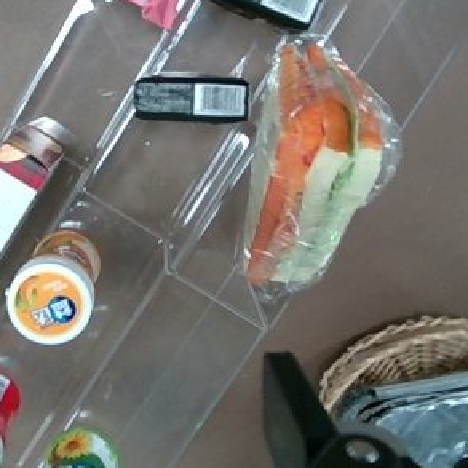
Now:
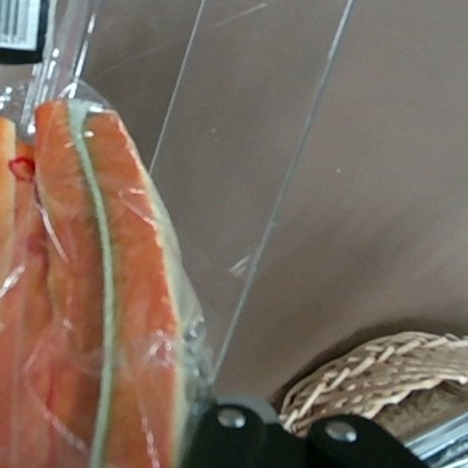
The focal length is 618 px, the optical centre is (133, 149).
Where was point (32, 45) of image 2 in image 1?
[307, 20]
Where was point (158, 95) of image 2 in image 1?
hidden
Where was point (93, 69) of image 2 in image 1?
hidden
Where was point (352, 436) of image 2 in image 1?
on the gripper
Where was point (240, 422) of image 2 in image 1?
on the gripper
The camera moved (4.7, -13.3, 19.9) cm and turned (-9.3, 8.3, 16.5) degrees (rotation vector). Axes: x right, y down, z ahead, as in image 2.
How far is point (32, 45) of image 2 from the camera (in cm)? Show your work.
Match in image 1: (307, 20)
Lens distortion: small
Corrected for the turn = (307, 20) rotated by (9.3, -8.3, -16.5) degrees = (162, -117)
Shift in y = -117 - 45 = -162 px
Pixels from centre = -117 - 149 = -266 px
Depth = (focal length · move down - pixels from centre · move ahead) / shift = (618 · (-13.3) - (-266) · 19.9) / (-162) = (-8219.4 - (-5293.4)) / (-162) = -2926 / (-162) = 18.1 cm
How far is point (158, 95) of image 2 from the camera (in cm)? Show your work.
Match in image 1: hidden, so can't triangulate
Depth ≈ 33.5 cm
